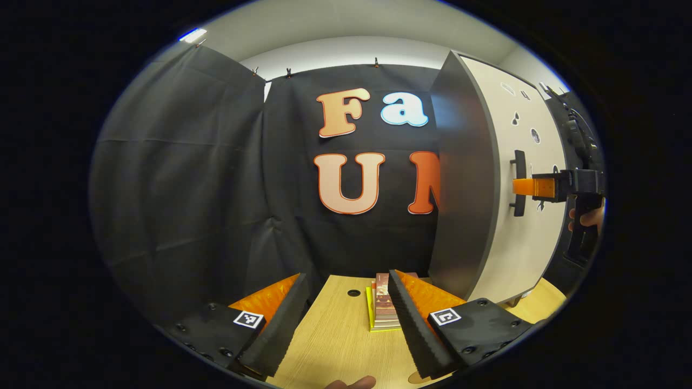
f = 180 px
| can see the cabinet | Yes |
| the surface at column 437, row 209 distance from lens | 28.3 inches |
